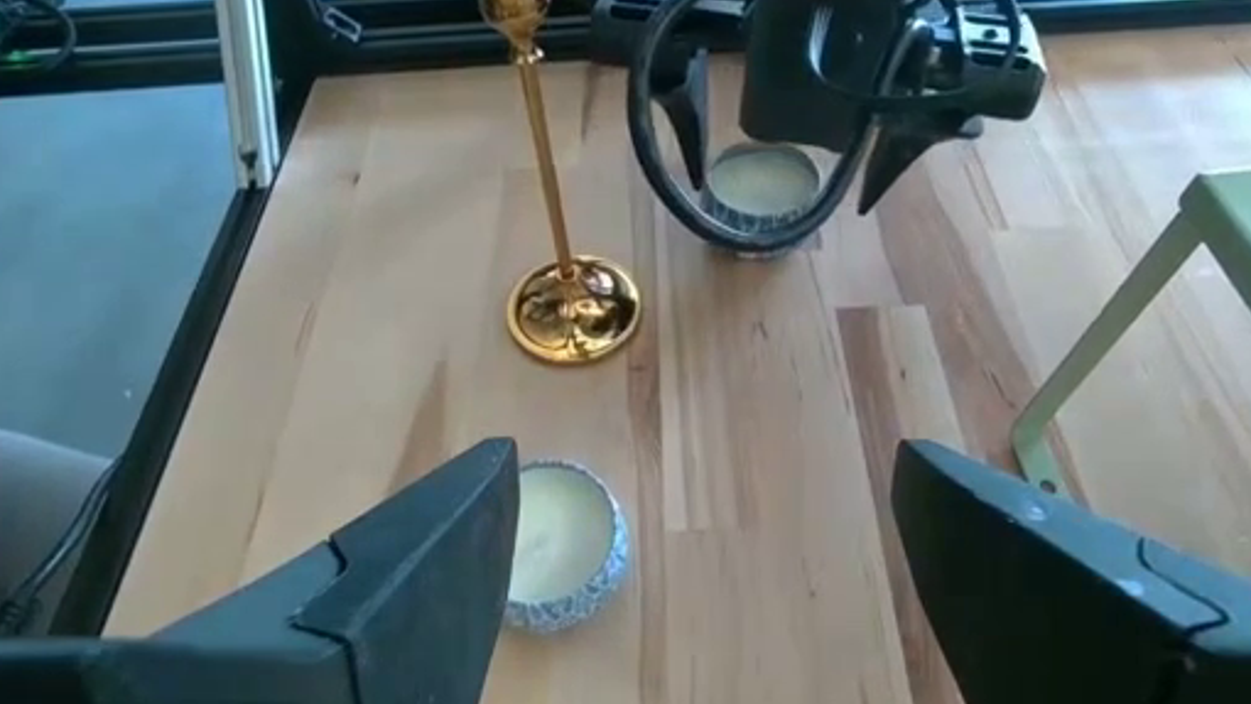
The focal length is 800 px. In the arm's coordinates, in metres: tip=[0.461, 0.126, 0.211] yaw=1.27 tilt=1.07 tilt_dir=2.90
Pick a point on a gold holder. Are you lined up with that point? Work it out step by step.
Gold holder: at (572, 307)
Where the gripper would land if lowered vertically: below the picture
Error right in the picture ≈ -0.069 m
Error up in the picture ≈ 0.205 m
Picture right, in the arm's axes = (cos(yaw), sin(yaw)) = (cos(1.27), sin(1.27)) = (0.296, 0.955)
Picture up, in the arm's axes = (-sin(yaw), cos(yaw)) = (-0.955, 0.296)
Move = error right × picture right + error up × picture up = -0.069 × (0.296, 0.955) + 0.205 × (-0.955, 0.296) = (-0.216, -0.005) m
Goal = tip + move = (0.461, 0.126) + (-0.216, -0.005) = (0.245, 0.121) m
Distance to move = √((-0.216)² + (-0.005)²) = 0.216 m
Lined up (within 0.02 m)? 0.216 ≥ 0.02, so no
